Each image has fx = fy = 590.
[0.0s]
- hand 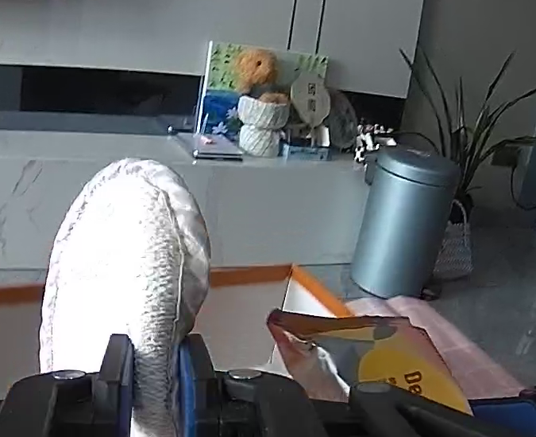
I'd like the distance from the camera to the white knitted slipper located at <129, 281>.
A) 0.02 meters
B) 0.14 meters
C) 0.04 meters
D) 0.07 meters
B)
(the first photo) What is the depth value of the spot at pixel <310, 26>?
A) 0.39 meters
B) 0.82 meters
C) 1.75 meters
C)
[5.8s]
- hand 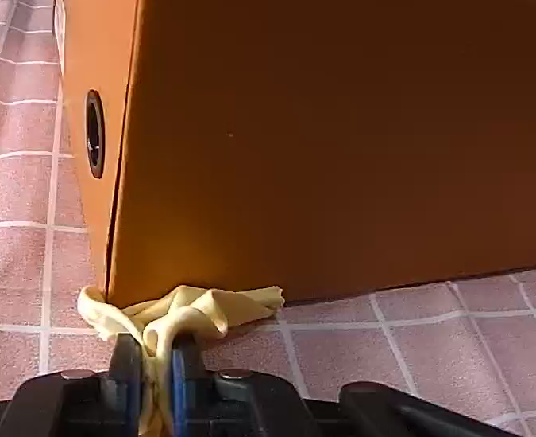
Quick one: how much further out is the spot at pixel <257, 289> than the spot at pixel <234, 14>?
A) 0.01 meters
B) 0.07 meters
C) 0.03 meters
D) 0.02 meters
B)
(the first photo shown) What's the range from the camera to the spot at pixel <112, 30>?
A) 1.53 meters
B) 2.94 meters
A)
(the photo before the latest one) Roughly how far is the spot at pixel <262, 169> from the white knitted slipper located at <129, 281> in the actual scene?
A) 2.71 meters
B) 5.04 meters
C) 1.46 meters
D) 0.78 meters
C)
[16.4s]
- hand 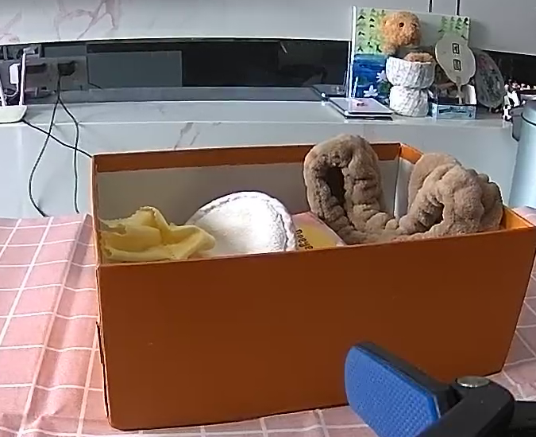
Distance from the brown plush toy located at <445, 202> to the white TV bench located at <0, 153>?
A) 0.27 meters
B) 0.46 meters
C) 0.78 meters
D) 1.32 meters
D)
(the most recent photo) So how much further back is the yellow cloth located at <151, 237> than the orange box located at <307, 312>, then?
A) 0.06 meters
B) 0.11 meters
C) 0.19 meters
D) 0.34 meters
A)
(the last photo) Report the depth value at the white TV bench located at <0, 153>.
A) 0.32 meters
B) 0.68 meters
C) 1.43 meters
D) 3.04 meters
C)
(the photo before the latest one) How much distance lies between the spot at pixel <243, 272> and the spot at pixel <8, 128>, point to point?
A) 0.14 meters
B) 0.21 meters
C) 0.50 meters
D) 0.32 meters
A)
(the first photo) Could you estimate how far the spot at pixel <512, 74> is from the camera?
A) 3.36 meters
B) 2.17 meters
B)
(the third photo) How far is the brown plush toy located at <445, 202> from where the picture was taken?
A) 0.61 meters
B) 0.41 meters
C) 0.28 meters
B)
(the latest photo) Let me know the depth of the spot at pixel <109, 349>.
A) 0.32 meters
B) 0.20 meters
A)
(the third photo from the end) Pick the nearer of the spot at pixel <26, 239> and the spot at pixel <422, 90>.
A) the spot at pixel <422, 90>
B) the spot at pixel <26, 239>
B)
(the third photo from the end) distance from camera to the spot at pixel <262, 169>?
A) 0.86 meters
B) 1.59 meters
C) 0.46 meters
B)
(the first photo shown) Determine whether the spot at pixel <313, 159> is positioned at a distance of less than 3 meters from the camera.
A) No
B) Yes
B)
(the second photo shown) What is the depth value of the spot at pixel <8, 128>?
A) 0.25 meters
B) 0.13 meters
A)
